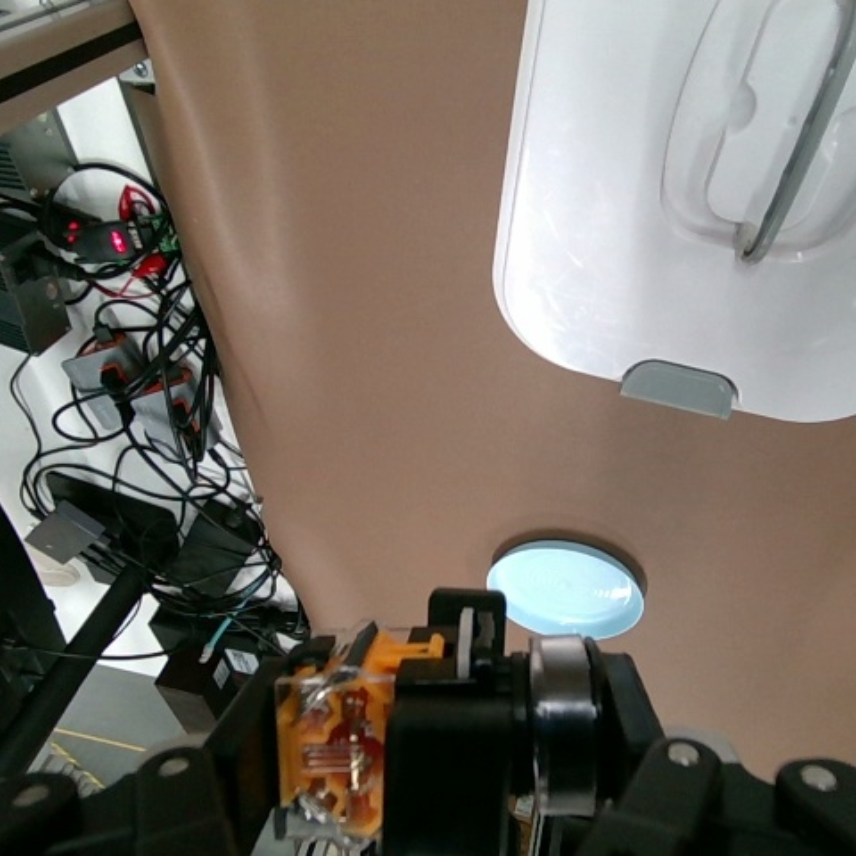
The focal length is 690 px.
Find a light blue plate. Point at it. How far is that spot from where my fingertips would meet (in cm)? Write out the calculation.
Where the fingertips would meet: at (445, 681), depth: about 16.4 cm
Light blue plate: at (564, 587), depth: about 81.0 cm
Ahead = object depth - fingertip depth = 81.0 - 16.4 = 64.6 cm
Right of the fingertips: about 9.7 cm
Down from the fingertips: about 12.4 cm
Total distance = sqrt(ahead^2 + right^2 + down^2) = sqrt(64.6^2 + 9.7^2 + 12.4^2) = 66.5 cm
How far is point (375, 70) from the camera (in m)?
0.462
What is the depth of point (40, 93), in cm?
39.0
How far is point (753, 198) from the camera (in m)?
0.319
